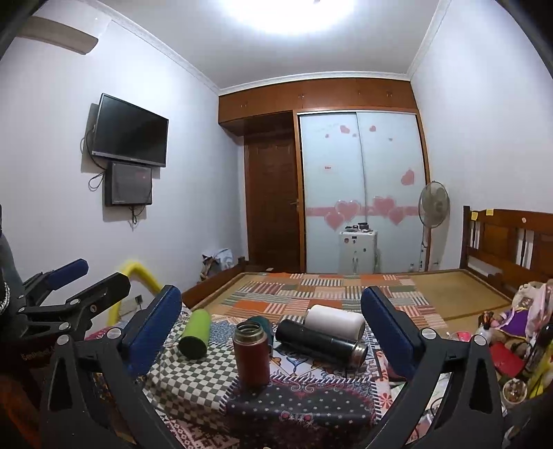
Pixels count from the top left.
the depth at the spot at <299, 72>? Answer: Roughly 6.9 feet from the viewpoint.
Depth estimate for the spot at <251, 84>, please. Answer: Around 7.6 feet.
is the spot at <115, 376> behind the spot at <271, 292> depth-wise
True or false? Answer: false
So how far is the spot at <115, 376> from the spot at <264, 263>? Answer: 10.5 feet or so.
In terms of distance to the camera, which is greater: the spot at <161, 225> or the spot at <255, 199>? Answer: the spot at <255, 199>
